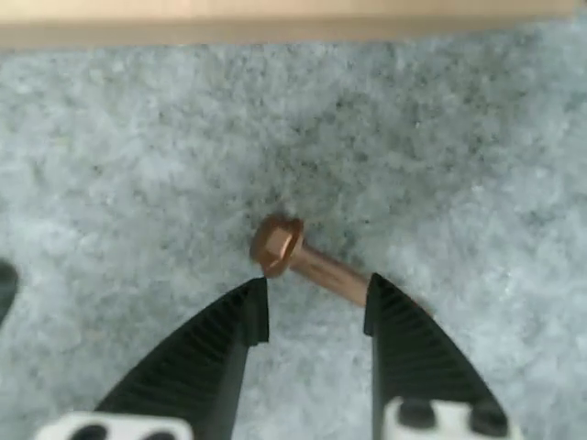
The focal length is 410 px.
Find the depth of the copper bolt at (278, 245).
Roughly 0.129 m.
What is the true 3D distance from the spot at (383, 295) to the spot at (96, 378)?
Roughly 0.110 m.
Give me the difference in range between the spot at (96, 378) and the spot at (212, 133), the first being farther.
Roughly 0.023 m.
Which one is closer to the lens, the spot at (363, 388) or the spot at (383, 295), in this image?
The spot at (383, 295).
